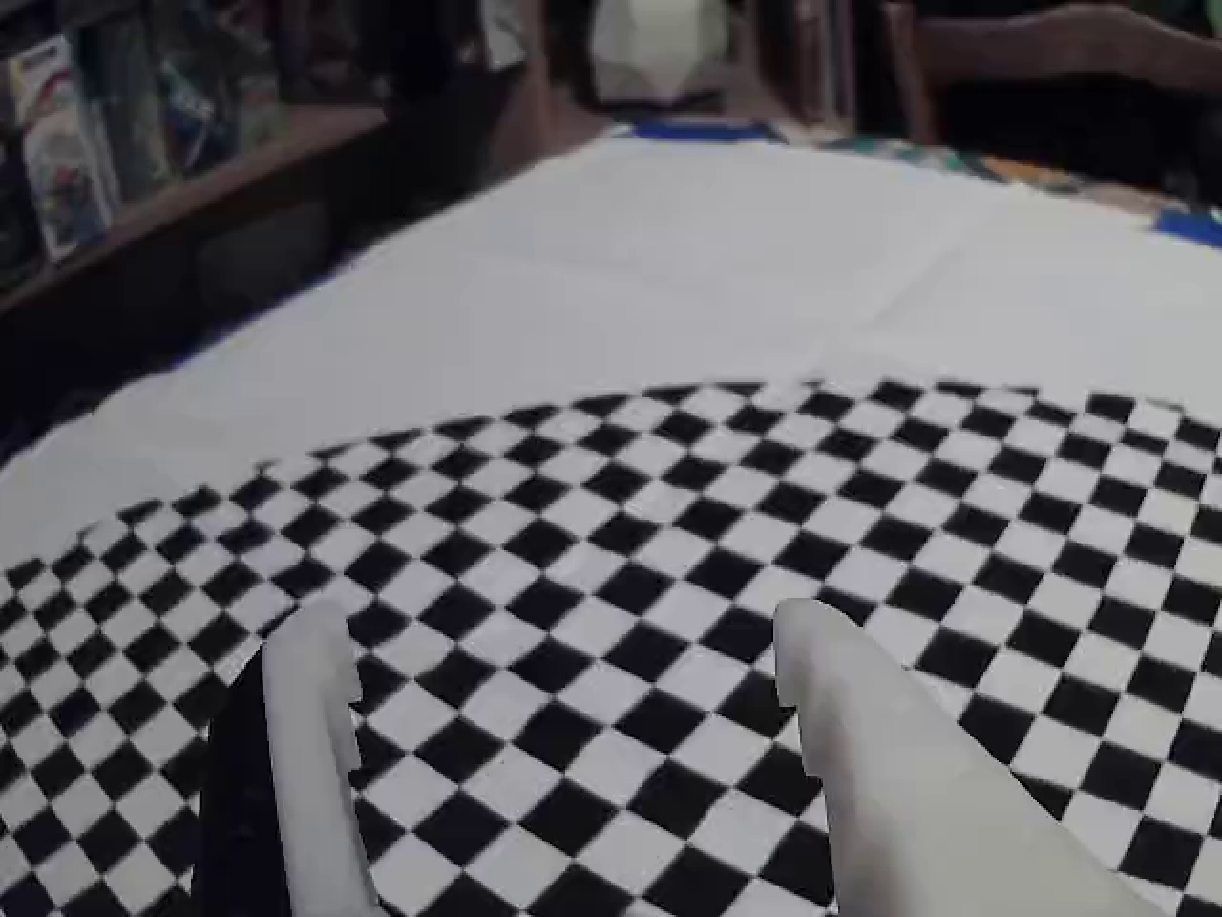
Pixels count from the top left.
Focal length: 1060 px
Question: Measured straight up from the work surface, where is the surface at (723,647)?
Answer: 0.0 cm.

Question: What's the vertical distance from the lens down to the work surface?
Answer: 21.5 cm.

